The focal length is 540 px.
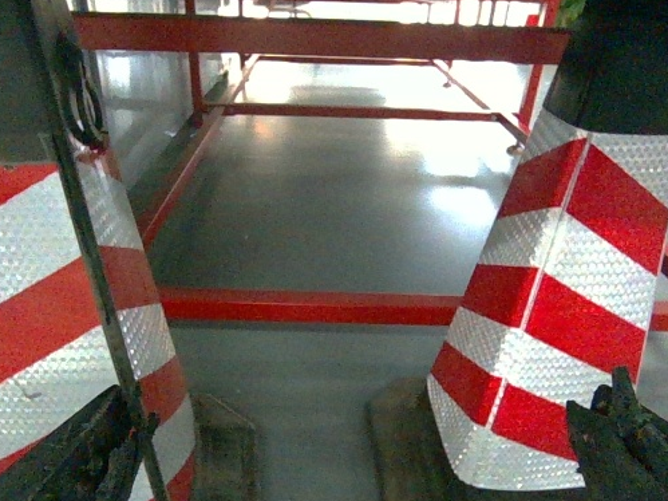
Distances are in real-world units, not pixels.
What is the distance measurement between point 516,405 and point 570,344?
0.086 meters

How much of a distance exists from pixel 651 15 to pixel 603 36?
3.7 centimetres

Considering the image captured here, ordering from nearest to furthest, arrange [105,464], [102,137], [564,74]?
[105,464] → [102,137] → [564,74]

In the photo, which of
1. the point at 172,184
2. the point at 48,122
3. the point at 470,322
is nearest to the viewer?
the point at 48,122

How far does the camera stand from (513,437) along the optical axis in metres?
0.590

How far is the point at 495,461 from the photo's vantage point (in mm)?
600

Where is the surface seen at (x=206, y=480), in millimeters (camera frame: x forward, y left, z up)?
(643, 157, -283)

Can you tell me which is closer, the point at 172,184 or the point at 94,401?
the point at 94,401

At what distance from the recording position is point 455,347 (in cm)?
67.5

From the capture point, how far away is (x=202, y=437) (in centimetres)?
70.2

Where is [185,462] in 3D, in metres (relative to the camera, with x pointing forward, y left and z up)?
(0.580, 0.165, -0.236)

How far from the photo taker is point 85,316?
41.6 cm

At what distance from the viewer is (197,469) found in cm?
64.8

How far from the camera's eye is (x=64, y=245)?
397 mm

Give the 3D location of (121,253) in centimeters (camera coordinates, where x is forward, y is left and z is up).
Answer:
(45.8, 18.2, -0.3)

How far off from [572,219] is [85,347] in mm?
440

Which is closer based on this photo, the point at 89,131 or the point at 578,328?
the point at 89,131

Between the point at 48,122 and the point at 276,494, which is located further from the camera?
the point at 276,494

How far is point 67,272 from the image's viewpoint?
40.3 centimetres

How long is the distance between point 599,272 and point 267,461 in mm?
502

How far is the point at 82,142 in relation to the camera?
1.324 feet

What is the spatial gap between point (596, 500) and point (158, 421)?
480 mm

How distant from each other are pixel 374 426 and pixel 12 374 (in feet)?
1.692
